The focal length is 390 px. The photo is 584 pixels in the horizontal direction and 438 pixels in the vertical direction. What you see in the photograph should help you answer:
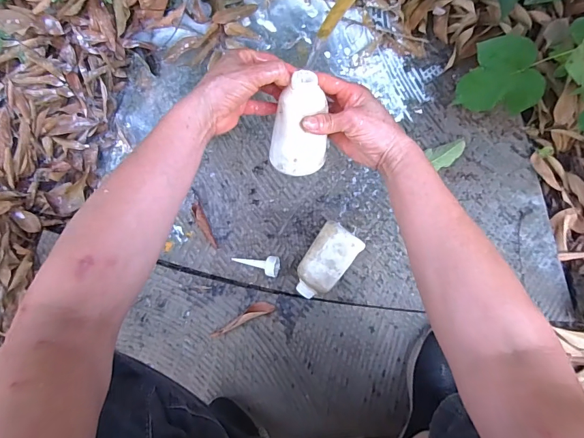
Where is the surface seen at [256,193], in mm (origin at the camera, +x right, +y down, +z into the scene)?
(-58, -43, 608)

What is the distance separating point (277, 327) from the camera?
0.592 meters

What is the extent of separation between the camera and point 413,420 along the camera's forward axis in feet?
1.806

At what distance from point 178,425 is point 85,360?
132 mm

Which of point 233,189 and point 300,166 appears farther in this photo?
point 233,189

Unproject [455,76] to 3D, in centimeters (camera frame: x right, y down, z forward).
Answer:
(25.3, -22.3, 60.1)

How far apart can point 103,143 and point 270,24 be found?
13.72 inches

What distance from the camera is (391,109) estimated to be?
1.977 feet

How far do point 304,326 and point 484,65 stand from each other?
1.468ft

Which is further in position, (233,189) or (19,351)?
(233,189)

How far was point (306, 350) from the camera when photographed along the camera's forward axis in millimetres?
590

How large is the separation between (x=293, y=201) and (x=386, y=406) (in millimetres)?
320

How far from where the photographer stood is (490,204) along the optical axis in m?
0.590

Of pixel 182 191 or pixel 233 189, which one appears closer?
pixel 182 191

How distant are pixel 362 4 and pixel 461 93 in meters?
0.214

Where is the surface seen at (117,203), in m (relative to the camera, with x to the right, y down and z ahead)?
(-0.138, -0.013, 0.296)

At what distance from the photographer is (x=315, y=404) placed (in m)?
0.588

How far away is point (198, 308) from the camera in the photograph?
59.9 centimetres

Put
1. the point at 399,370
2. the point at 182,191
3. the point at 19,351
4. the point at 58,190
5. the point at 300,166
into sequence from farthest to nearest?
the point at 58,190, the point at 399,370, the point at 300,166, the point at 182,191, the point at 19,351

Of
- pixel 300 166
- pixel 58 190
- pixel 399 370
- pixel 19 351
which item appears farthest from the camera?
pixel 58 190

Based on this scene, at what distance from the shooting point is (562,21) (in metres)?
0.563

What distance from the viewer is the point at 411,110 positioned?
60.2 cm

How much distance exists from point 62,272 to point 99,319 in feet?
0.144
